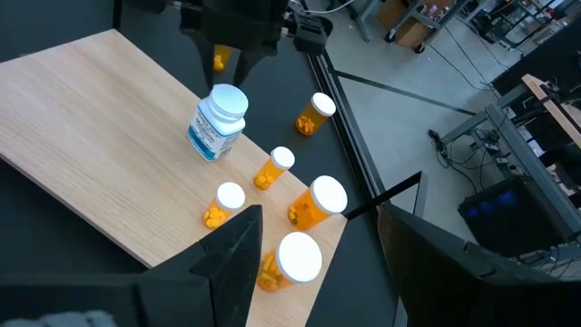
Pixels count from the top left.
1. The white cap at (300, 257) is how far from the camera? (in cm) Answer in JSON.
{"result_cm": 26.3}
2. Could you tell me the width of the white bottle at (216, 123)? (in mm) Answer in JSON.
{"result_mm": 51}
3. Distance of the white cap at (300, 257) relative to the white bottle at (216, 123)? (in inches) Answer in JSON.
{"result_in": 6.0}
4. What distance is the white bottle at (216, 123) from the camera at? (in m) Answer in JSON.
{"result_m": 0.296}
